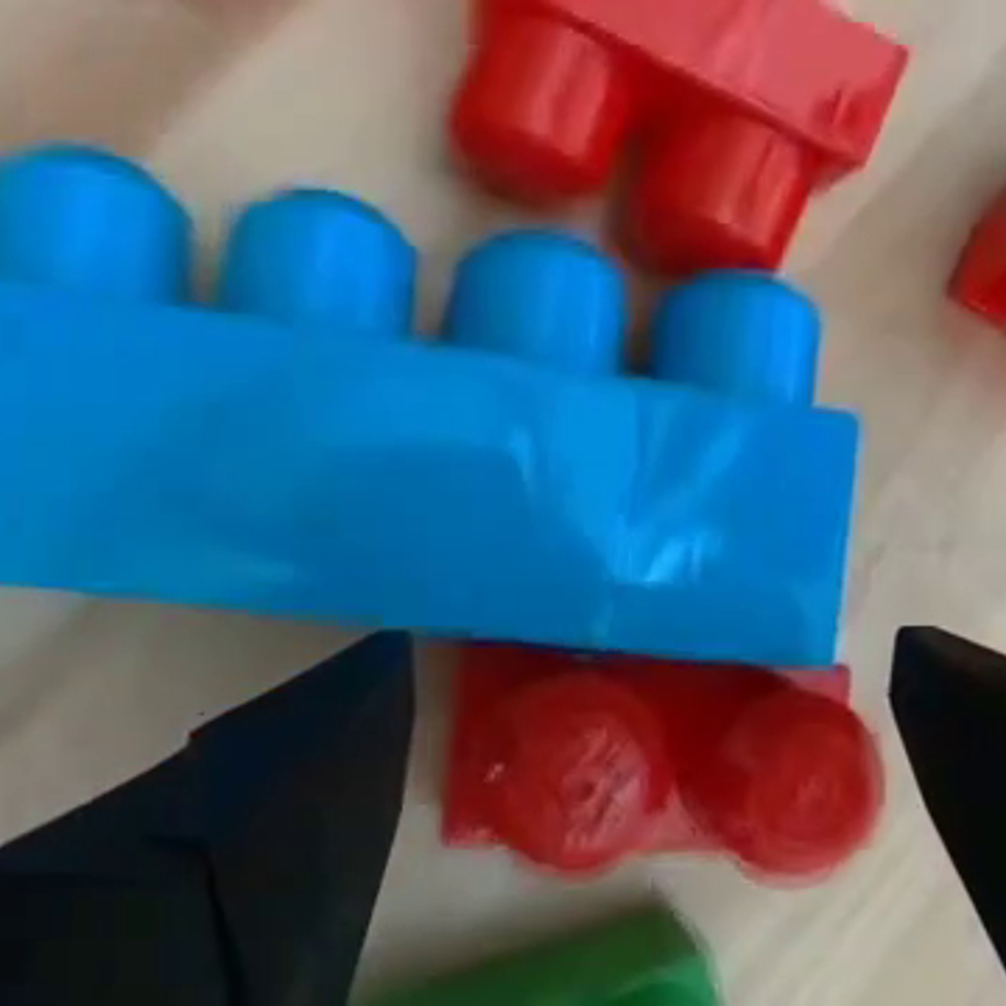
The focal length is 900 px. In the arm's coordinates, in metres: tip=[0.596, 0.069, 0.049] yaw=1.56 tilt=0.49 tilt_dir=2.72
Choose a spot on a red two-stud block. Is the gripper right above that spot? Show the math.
Red two-stud block: pixel (663, 761)
Going straight down, the gripper lands at: (626, 651)
Error right in the image: about 0.006 m
Error up in the image: about -0.015 m
Image right, in the arm's axes = (cos(yaw), sin(yaw)) = (cos(1.56), sin(1.56)) = (0.011, 1.000)
Image up, in the arm's axes = (-sin(yaw), cos(yaw)) = (-1.000, 0.011)
Move = error right * image right + error up * image up = 0.006 * (0.011, 1.000) + (-0.015) * (-1.000, 0.011) = (0.015, 0.006) m
New position = tip + move = (0.596, 0.069) + (0.015, 0.006) = (0.611, 0.075) m
Length of the move = sqrt(0.015^2 + 0.006^2) = 0.016 m
Lined up (within 0.02 m)? 0.016 < 0.02, so yes
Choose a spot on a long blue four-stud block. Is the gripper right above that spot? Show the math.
Long blue four-stud block: pixel (367, 490)
Going straight down, the gripper lands at: (626, 651)
Error right in the image: about -0.035 m
Error up in the image: about 0.022 m
Image right, in the arm's axes = (cos(yaw), sin(yaw)) = (cos(1.56), sin(1.56)) = (0.011, 1.000)
Image up, in the arm's axes = (-sin(yaw), cos(yaw)) = (-1.000, 0.011)
Move = error right * image right + error up * image up = -0.035 * (0.011, 1.000) + 0.022 * (-1.000, 0.011) = (-0.022, -0.035) m
New position = tip + move = (0.596, 0.069) + (-0.022, -0.035) = (0.574, 0.034) m
Length of the move = sqrt((-0.022)^2 + (-0.035)^2) = 0.041 m
Lined up (within 0.02 m)? 0.041 >= 0.02, so no
